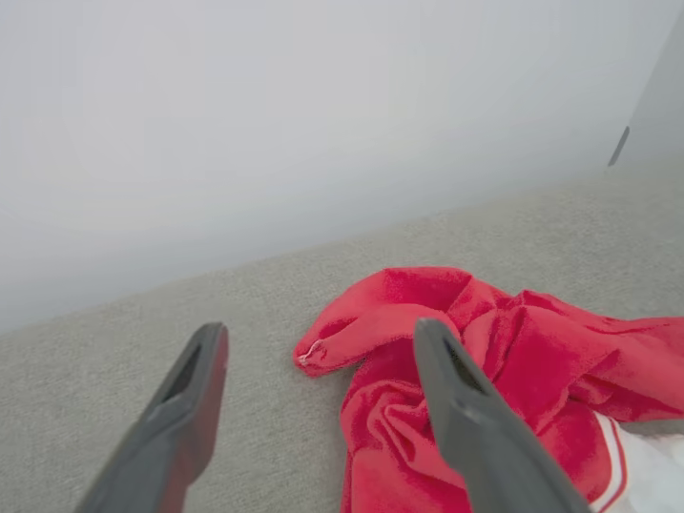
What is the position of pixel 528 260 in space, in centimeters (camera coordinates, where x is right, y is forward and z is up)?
(15.1, 38.2, -0.3)

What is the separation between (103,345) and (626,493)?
34.7cm

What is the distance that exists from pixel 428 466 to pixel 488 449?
0.562ft

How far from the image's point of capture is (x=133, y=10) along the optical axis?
0.34 m

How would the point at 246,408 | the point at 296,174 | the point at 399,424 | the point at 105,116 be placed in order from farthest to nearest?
the point at 296,174 → the point at 105,116 → the point at 246,408 → the point at 399,424

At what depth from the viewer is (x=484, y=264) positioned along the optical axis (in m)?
0.38

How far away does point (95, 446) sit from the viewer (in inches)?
10.99

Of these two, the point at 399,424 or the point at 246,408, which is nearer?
the point at 399,424

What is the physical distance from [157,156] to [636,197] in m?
0.45

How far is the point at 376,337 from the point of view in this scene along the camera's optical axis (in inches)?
11.07

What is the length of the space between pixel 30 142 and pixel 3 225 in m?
0.09

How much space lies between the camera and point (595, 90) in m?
0.58

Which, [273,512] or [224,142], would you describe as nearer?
[273,512]

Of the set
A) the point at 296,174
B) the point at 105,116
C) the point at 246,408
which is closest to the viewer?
the point at 246,408

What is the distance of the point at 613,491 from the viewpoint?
245mm

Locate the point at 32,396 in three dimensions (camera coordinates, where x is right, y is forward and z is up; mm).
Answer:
(-214, 309, -97)

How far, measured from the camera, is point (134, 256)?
1.566 ft

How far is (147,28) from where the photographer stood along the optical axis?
0.35m

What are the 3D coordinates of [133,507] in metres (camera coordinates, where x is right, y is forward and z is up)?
(-0.028, 0.059, -0.033)

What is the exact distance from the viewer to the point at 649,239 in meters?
0.40

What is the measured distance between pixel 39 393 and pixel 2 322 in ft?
0.71

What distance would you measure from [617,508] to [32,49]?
0.48m

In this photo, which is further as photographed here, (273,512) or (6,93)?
(6,93)
